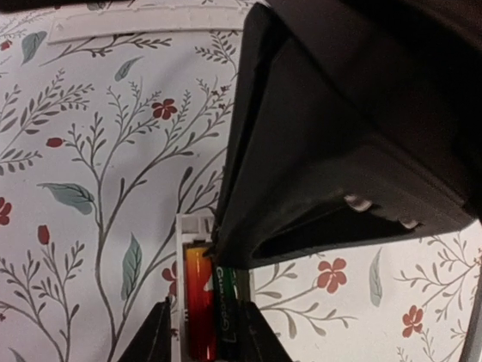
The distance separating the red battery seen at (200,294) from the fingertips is 7 millimetres.
